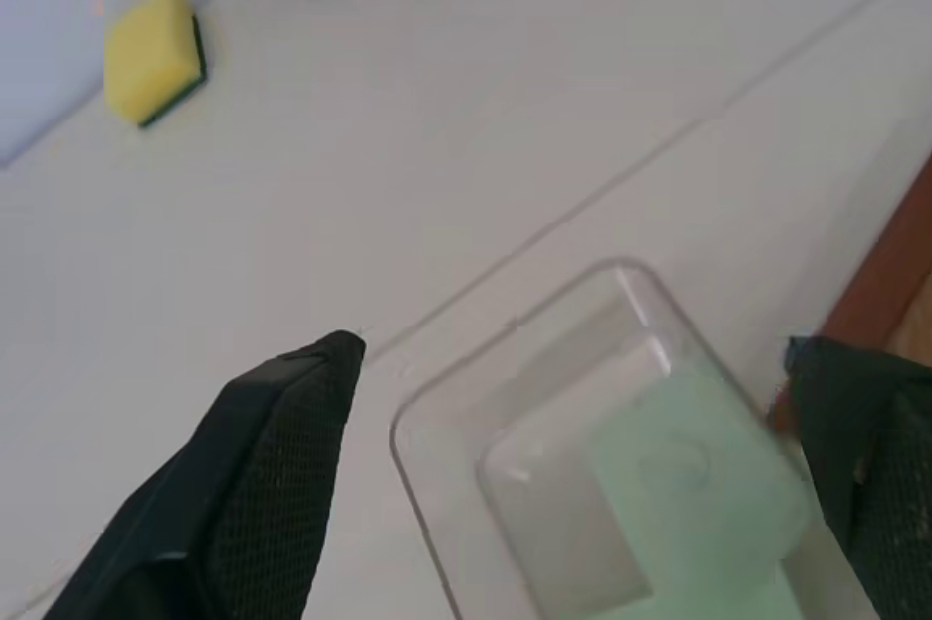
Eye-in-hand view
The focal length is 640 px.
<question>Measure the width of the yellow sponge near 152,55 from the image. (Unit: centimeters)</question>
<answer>About 8.6 centimeters.</answer>
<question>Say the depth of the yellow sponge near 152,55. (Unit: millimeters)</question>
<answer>About 455 millimeters.</answer>
